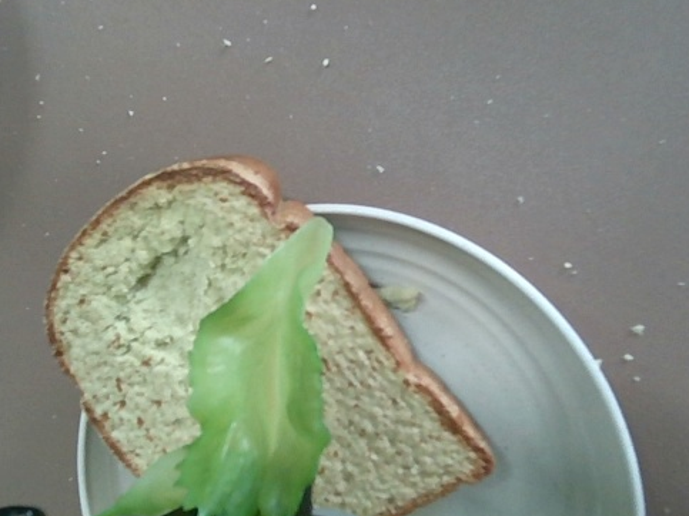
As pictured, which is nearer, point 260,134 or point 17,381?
point 260,134

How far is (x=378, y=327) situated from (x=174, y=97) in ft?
0.437

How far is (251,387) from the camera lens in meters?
0.133

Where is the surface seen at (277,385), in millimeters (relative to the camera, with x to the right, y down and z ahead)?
(-17, 31, 134)

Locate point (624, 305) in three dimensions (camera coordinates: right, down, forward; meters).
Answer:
(0.089, 0.015, 0.180)

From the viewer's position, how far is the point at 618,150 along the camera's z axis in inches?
7.20

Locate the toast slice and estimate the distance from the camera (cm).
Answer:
(154, 315), 18.2 cm

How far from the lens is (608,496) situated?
0.161m

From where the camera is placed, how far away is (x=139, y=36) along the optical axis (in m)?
0.235

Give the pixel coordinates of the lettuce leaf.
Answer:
(258,408)

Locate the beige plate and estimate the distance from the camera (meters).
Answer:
(537, 416), 0.176 meters

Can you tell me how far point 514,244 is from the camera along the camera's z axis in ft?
0.625

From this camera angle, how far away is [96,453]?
0.208m

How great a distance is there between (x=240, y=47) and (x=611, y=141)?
0.460 ft

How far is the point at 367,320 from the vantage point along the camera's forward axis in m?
0.171

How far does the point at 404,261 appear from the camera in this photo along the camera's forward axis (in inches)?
7.21

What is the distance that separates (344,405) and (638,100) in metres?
0.134

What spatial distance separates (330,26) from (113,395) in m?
0.157

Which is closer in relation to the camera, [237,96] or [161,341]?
[161,341]

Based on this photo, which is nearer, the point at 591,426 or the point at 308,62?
the point at 591,426
